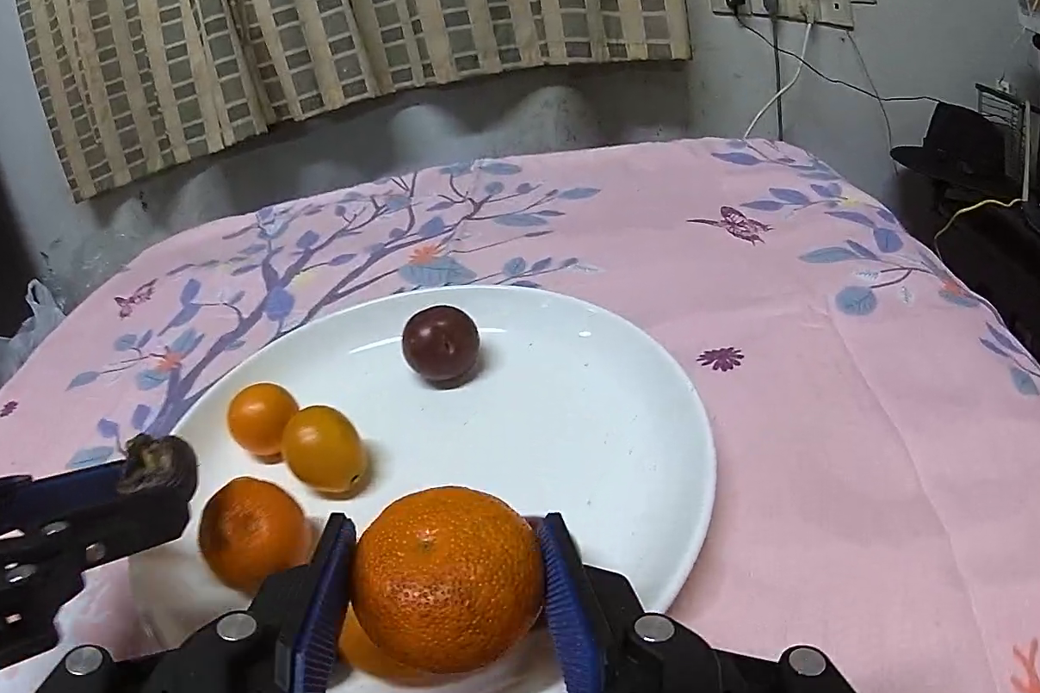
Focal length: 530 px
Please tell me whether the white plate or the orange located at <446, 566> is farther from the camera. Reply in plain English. I think the white plate.
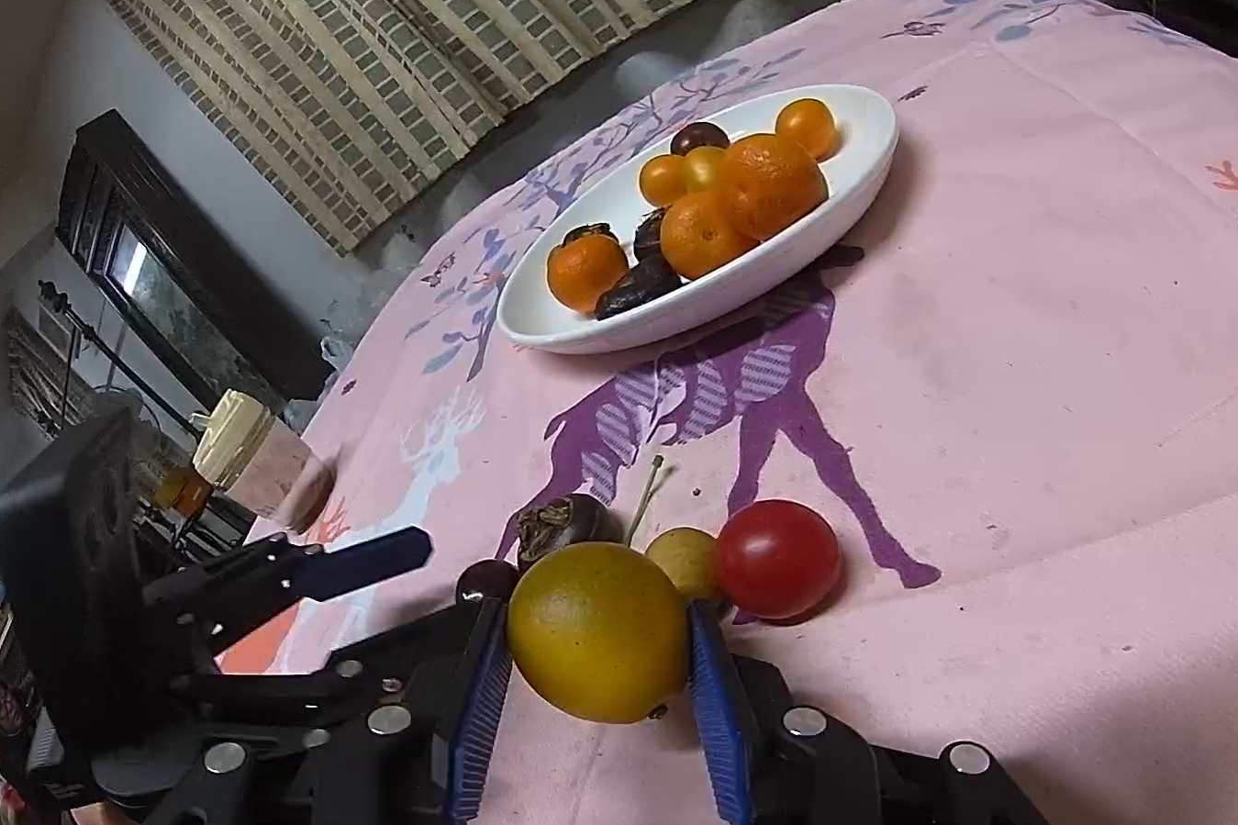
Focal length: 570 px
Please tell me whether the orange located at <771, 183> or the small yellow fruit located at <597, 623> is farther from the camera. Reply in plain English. I think the orange.
